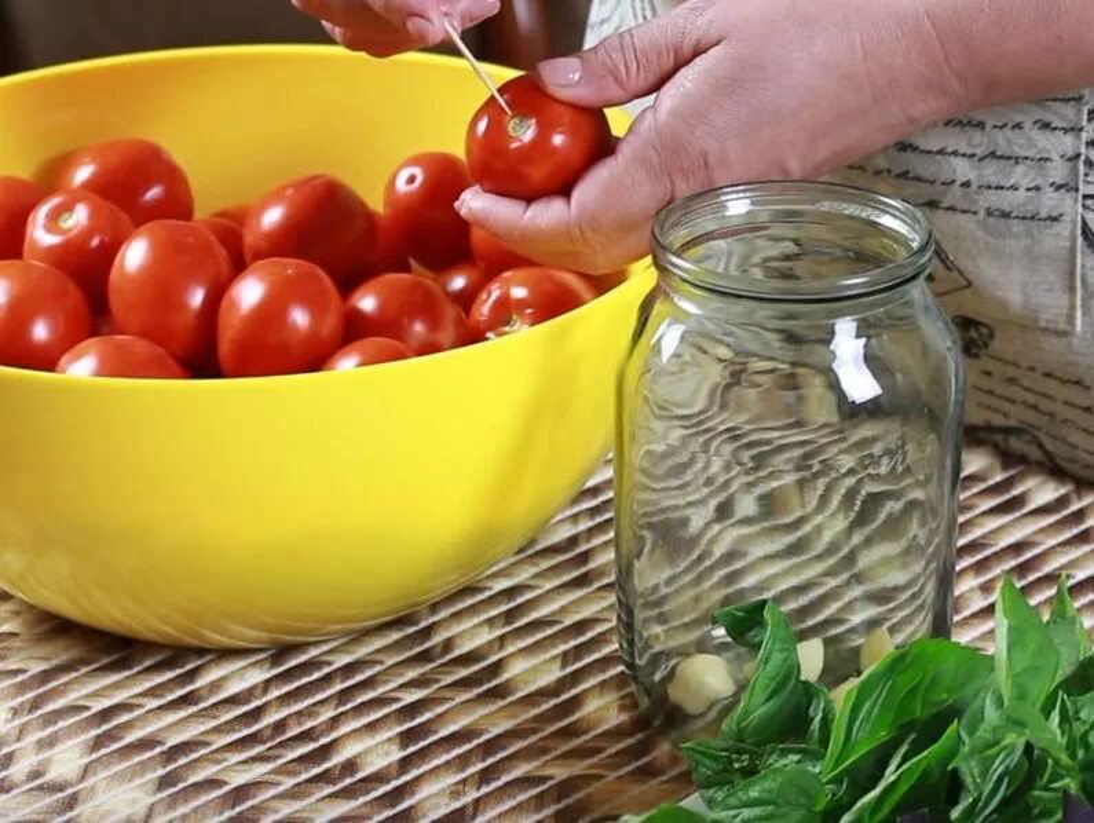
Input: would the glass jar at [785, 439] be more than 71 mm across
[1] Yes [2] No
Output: [1]
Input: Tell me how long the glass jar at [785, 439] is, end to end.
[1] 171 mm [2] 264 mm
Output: [1]
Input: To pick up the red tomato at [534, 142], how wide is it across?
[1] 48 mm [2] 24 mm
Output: [1]
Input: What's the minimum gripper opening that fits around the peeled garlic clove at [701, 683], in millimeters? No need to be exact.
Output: 17 mm
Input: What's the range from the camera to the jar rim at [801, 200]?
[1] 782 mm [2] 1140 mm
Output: [1]
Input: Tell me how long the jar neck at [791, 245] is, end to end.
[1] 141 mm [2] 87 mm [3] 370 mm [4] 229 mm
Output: [2]
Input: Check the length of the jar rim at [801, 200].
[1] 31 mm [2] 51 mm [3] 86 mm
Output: [3]
